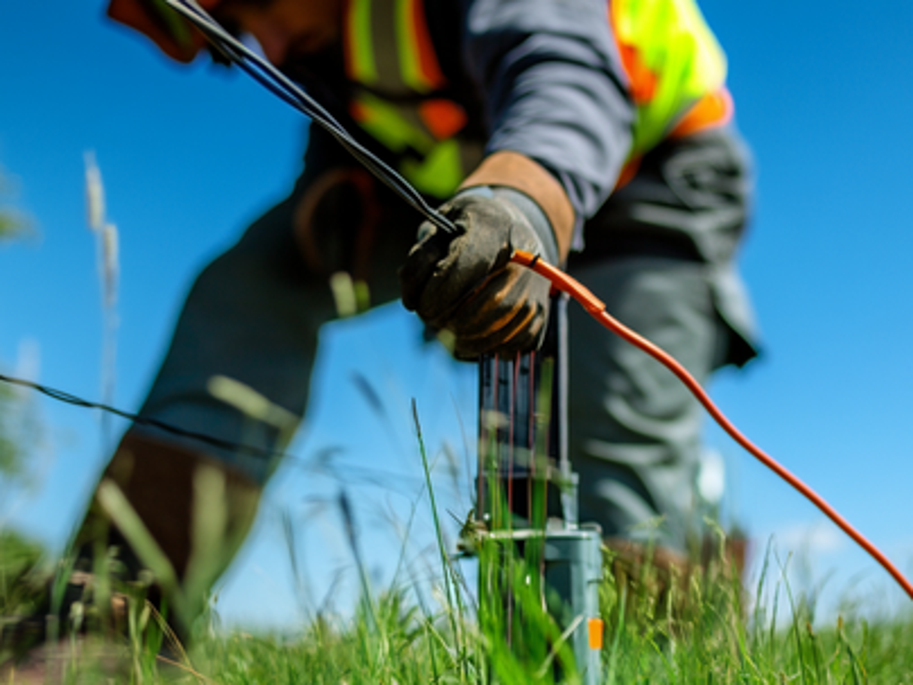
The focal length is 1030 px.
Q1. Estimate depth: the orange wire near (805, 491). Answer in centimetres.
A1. 67.2

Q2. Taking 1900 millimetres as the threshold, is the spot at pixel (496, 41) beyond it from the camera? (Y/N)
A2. N

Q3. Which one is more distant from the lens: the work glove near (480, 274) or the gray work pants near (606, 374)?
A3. gray work pants

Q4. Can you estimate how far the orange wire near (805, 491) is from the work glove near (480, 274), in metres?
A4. 0.253

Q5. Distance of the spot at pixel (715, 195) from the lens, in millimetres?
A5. 1097

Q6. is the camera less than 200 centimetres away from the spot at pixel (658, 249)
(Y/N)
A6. Y

